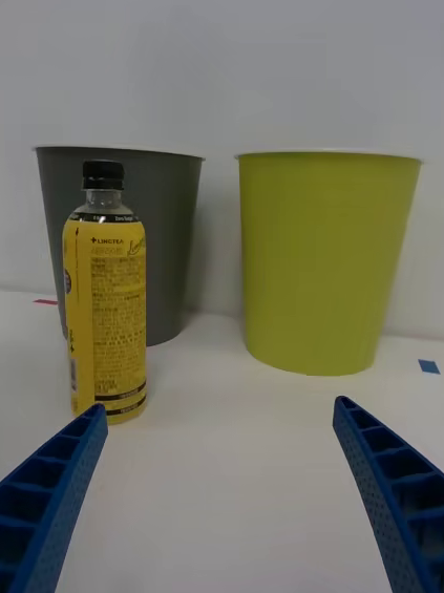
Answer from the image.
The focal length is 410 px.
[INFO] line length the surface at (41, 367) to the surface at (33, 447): 14 centimeters
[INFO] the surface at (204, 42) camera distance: 54 centimeters
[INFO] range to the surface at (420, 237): 55 centimeters
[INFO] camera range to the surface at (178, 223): 48 centimeters
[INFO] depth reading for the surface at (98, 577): 20 centimeters
